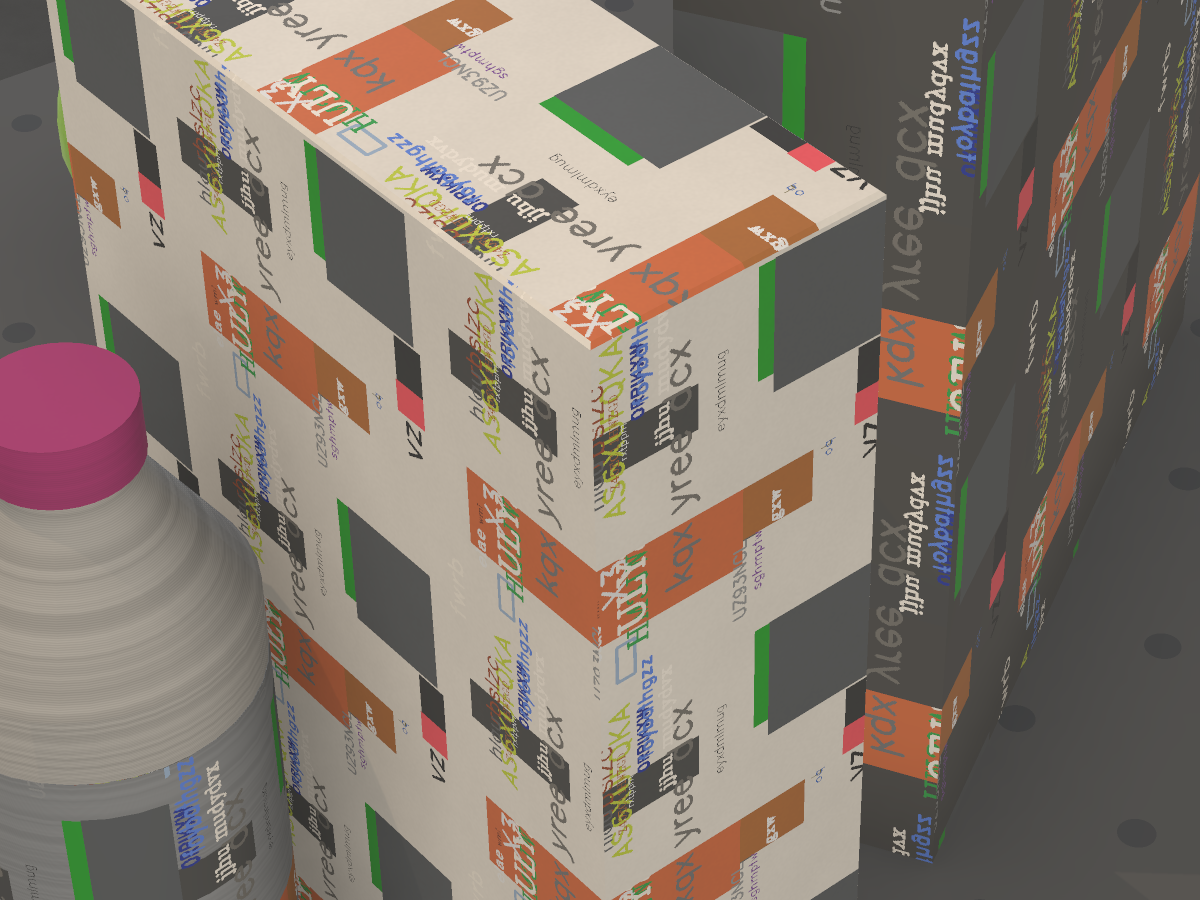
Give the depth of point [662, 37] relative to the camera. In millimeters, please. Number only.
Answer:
957
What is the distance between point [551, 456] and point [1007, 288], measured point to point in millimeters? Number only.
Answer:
144
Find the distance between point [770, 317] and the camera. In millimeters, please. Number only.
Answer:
541
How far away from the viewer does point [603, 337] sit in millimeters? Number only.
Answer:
517
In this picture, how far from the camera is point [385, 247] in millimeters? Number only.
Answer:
554
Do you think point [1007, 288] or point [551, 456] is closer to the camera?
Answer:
point [551, 456]
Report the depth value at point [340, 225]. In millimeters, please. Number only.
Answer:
564
